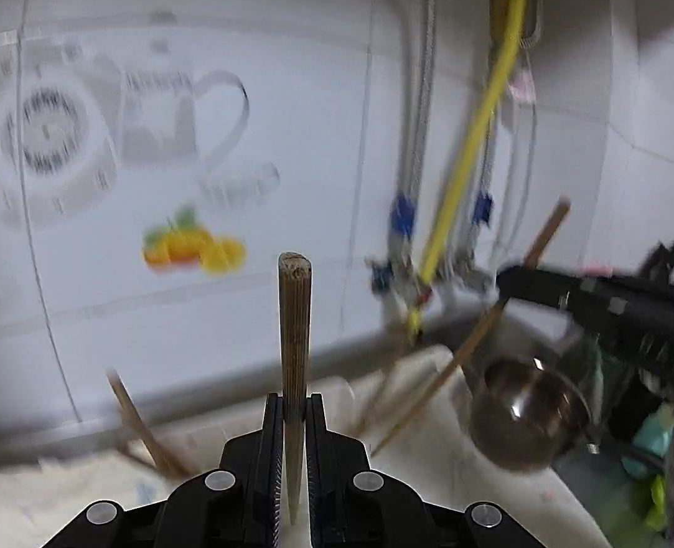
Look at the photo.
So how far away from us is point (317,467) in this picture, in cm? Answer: About 8.2 cm.
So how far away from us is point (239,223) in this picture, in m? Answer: About 0.352 m.
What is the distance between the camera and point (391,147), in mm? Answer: About 425 mm.
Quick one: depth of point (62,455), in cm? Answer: About 27.6 cm.
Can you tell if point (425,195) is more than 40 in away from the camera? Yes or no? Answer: No.
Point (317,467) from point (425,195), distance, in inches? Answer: About 17.6 in.
